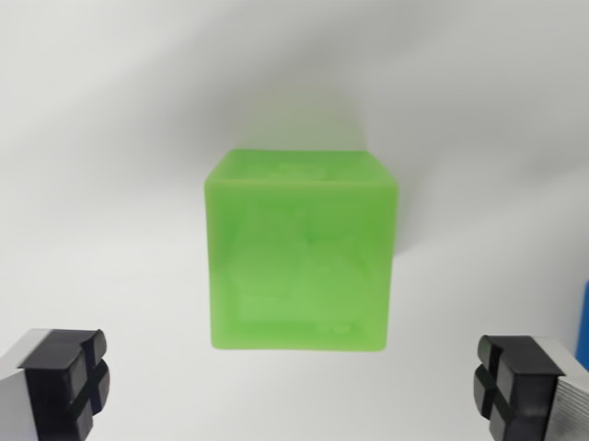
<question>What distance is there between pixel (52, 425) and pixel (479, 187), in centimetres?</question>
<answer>About 15.8 centimetres.</answer>
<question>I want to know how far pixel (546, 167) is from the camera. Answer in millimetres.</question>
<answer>About 180 millimetres.</answer>
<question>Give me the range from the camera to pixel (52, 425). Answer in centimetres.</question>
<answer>About 9.2 centimetres.</answer>
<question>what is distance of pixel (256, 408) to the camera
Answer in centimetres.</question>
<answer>About 21.5 centimetres.</answer>
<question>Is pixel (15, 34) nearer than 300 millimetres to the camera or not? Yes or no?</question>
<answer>Yes.</answer>
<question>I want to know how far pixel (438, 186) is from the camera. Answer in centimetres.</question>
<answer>About 18.3 centimetres.</answer>
